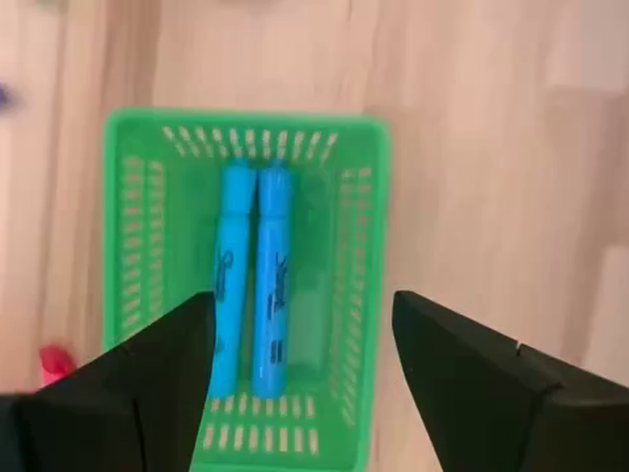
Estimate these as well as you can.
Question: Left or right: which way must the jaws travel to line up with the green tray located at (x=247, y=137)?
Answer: With the gripper as reference, the green tray located at (x=247, y=137) sits to the left.

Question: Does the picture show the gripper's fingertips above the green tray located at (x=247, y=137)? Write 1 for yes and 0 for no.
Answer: 0.

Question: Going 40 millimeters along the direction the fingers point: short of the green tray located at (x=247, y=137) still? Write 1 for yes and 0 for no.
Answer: 1

